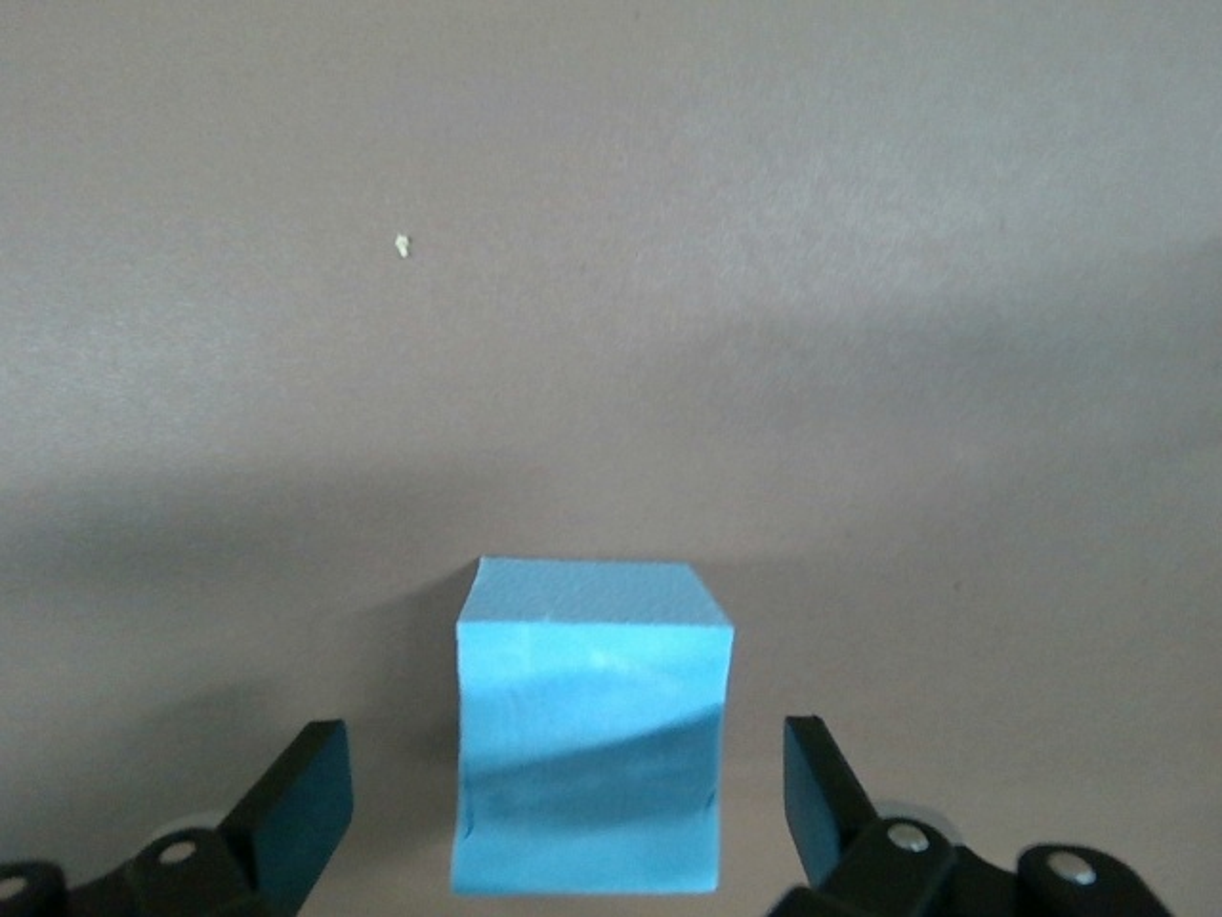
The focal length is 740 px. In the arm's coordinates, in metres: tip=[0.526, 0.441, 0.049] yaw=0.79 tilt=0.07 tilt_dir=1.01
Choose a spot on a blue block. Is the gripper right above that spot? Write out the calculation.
Blue block: at (590, 726)
Spot straight below the gripper: (567, 730)
Error right in the image ≈ 0.005 m
Error up in the image ≈ 0.006 m
Image right, in the arm's axes = (cos(yaw), sin(yaw)) = (cos(0.79), sin(0.79)) = (0.704, 0.710)
Image up, in the arm's axes = (-sin(yaw), cos(yaw)) = (-0.710, 0.704)
Move = error right × image right + error up × image up = 0.005 × (0.704, 0.710) + 0.006 × (-0.710, 0.704) = (-0.001, 0.008) m
Goal = tip + move = (0.526, 0.441) + (-0.001, 0.008) = (0.525, 0.449) m
Length of the move = √((-0.001)² + 0.008²) = 0.008 m
Lined up (within 0.02 m)? 0.008 < 0.02, so yes
